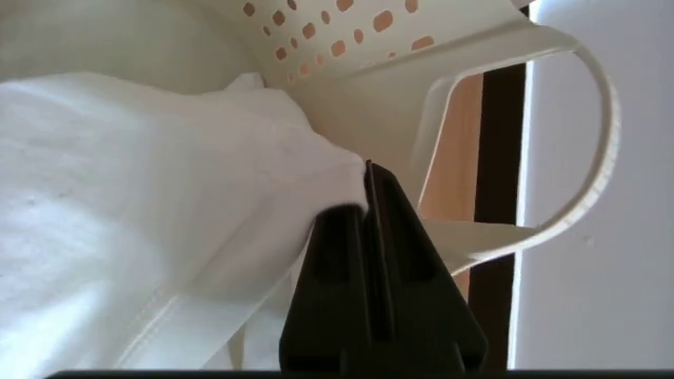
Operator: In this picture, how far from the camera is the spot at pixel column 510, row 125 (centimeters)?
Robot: Approximately 65.4 cm.
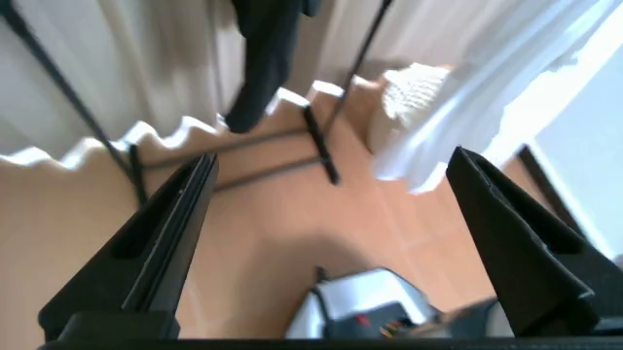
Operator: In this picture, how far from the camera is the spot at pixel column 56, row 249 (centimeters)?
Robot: Approximately 109.0 cm.
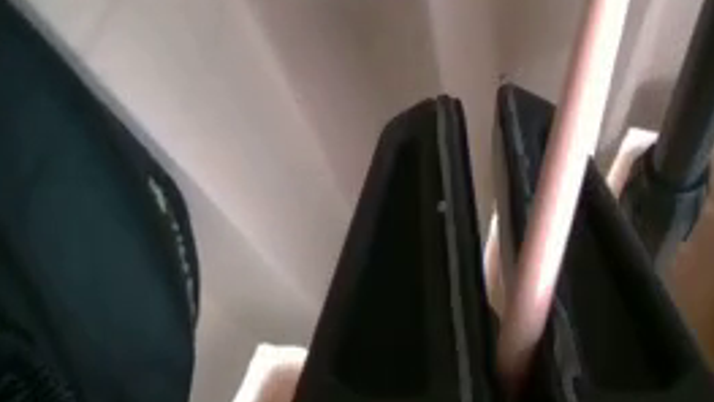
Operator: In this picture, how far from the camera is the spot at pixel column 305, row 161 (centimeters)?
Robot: Approximately 78.7 cm.
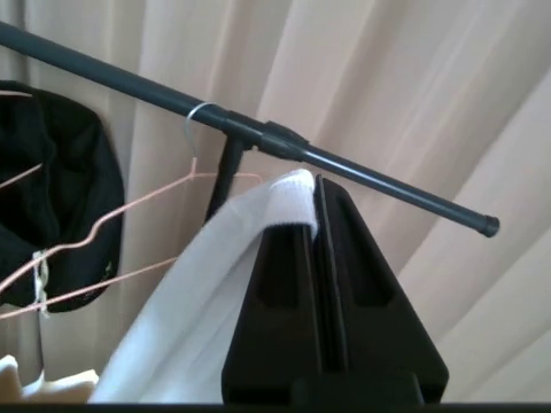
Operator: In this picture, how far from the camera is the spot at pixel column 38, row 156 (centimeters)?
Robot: Approximately 55.8 cm.
